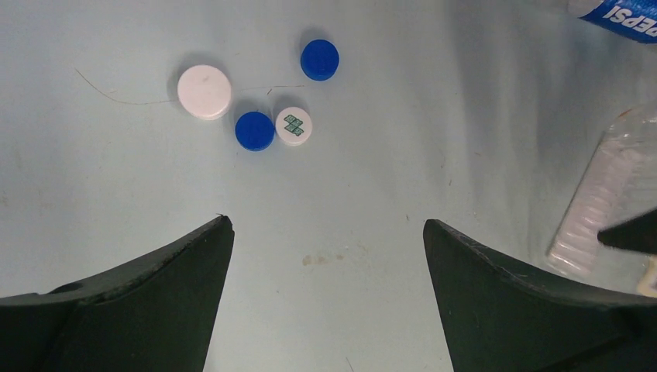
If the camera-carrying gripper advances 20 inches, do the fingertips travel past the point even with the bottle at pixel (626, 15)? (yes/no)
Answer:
yes
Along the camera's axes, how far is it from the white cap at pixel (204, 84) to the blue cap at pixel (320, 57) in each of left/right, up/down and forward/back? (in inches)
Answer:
right: 3.4 inches, up: 1.0 inches, forward: 0.6 inches
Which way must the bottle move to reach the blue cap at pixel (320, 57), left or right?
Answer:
left
